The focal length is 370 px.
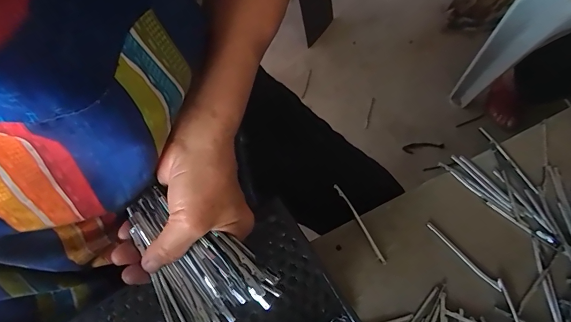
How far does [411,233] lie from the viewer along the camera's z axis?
1.400ft

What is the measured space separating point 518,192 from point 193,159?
0.393 m

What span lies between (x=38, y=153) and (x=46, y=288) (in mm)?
252

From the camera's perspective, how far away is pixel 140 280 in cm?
27.6

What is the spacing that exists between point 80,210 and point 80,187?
0.088ft

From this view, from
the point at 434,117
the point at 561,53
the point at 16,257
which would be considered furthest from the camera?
the point at 434,117

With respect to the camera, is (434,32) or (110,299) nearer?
(110,299)

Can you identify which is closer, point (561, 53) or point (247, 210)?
point (247, 210)

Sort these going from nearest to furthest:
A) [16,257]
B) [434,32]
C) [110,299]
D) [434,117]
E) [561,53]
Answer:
1. [16,257]
2. [110,299]
3. [561,53]
4. [434,117]
5. [434,32]

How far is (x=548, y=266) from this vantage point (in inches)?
16.11

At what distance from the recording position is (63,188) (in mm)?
235

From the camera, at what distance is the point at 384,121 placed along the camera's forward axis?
1.071 m

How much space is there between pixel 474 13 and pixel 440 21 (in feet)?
0.356

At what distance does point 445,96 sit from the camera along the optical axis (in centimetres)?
114.2

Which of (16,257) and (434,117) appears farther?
(434,117)

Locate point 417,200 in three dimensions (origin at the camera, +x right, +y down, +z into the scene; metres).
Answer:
(0.156, 0.047, 0.435)

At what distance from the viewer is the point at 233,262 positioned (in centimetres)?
26.4

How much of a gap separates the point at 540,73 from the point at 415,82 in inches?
14.23

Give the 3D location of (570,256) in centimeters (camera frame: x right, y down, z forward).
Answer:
(32.0, 10.7, 41.1)

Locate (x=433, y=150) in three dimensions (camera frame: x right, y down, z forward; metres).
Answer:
(0.419, -0.030, 1.033)

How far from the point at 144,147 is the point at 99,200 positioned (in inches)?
2.77

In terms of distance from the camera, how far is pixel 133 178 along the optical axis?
25.8 centimetres

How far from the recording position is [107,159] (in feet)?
0.753
